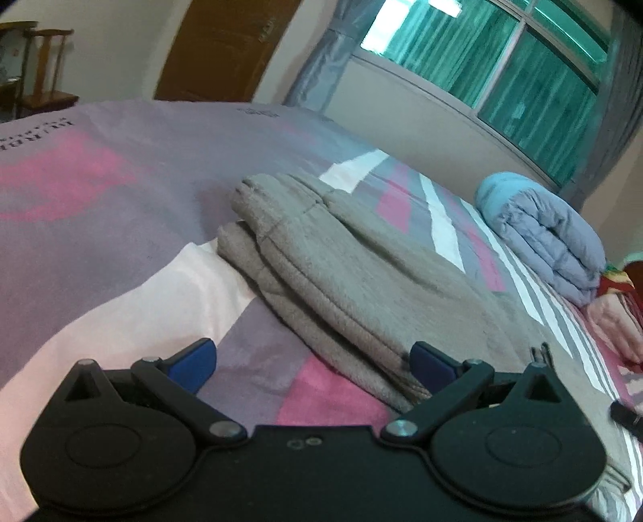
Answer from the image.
**Question:** Guess how far the grey-beige pants near column 354, row 273 is from the lens.
**Answer:** about 184 mm

**Question:** Tell me how far into the scene the brown door near column 225, row 44 sits, measured from the camera.
**Answer:** about 1418 mm

**Question:** need distance the striped bed sheet near column 101, row 193 to the folded blue-grey duvet near column 555, row 249
**Answer:** about 1141 mm

**Question:** Order pixel column 144, row 227 and the folded blue-grey duvet near column 555, row 249 by distance to the camera: which is closest?
**Answer:** pixel column 144, row 227

